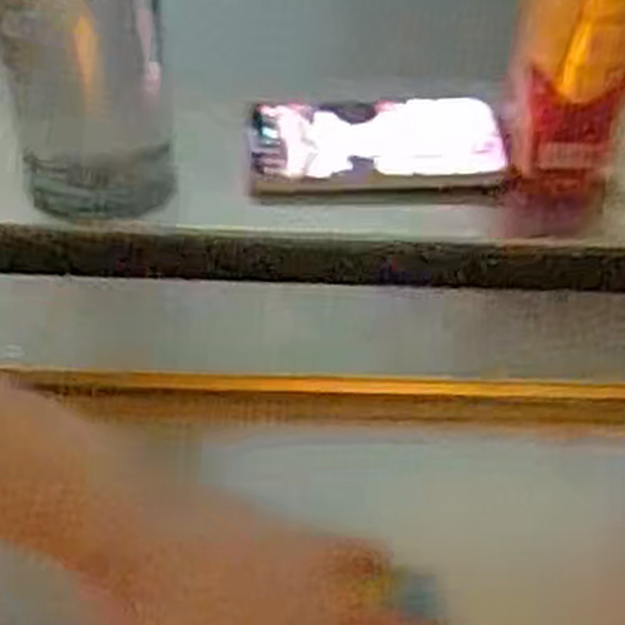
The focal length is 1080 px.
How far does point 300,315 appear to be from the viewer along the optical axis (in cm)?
65.2

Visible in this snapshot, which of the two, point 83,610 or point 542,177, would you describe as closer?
point 83,610

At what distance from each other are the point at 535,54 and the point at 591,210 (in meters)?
0.103

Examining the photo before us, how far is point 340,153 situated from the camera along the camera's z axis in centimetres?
69.0

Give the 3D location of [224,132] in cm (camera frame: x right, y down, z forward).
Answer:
(-5.4, -11.2, 70.3)

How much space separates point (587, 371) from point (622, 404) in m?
0.028

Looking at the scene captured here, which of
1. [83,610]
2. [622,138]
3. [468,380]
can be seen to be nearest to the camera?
[83,610]

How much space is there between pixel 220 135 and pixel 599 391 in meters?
0.284

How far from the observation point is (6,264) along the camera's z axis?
66.4cm

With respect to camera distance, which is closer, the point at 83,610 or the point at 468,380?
the point at 83,610

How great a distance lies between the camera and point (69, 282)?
0.659m

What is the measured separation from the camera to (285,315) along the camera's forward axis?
653 mm

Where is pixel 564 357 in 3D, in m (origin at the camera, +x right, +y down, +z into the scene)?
(0.149, 0.026, 0.633)

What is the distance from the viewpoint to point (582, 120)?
651 millimetres

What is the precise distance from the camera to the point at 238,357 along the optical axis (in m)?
0.650

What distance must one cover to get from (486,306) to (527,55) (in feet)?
0.481

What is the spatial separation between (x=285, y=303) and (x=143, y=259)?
8.9cm

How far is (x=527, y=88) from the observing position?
2.103ft

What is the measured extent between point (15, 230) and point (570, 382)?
0.339 meters

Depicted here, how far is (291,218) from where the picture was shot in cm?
67.0

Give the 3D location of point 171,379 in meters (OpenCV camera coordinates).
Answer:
(-0.079, 0.038, 0.613)

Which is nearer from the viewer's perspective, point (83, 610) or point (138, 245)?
point (83, 610)

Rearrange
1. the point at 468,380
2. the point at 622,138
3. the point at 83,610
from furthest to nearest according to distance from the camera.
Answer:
the point at 622,138
the point at 468,380
the point at 83,610
